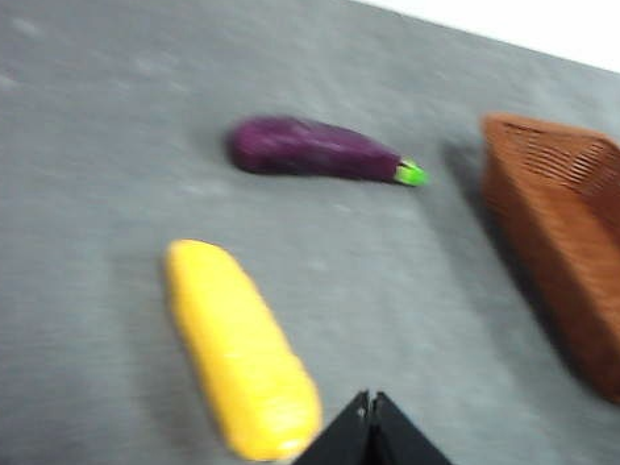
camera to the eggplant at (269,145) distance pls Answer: Roughly 42.0 cm
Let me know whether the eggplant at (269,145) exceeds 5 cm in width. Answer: No
